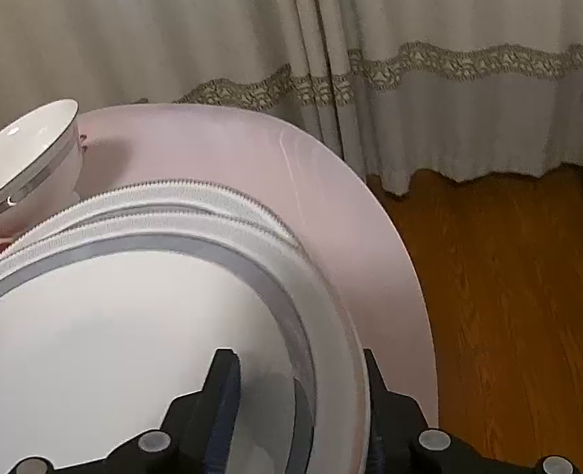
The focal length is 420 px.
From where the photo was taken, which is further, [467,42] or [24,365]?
[467,42]

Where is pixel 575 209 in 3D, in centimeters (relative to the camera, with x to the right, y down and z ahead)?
(77.8, -8.4, 95.4)

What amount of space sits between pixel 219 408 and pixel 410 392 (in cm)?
6.1

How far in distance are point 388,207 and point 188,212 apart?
3.256 ft

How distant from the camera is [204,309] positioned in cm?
13.0

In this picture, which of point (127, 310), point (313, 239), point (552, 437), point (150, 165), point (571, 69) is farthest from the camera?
point (571, 69)

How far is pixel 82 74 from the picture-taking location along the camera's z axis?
2.916 ft

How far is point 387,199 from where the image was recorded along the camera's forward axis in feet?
3.67

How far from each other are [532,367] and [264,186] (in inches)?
29.81

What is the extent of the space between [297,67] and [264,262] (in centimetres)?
81.3

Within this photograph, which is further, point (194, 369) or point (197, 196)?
point (197, 196)

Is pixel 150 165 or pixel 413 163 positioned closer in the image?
pixel 150 165

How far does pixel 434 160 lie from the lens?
3.450 feet

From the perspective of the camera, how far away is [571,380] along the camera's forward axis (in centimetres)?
66.0

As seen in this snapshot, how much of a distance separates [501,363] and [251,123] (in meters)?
0.72

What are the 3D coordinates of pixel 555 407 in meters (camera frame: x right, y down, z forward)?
(0.507, 0.320, 0.634)

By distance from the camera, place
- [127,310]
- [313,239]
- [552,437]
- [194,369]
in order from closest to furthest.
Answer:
[194,369] → [127,310] → [313,239] → [552,437]

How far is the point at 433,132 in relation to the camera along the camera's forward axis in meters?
0.99

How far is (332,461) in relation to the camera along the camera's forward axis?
75mm

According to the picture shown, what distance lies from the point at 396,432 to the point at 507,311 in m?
0.86

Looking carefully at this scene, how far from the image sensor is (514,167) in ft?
3.33

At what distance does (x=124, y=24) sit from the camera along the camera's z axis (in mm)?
808

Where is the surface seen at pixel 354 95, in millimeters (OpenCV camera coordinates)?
(138, -311, 874)
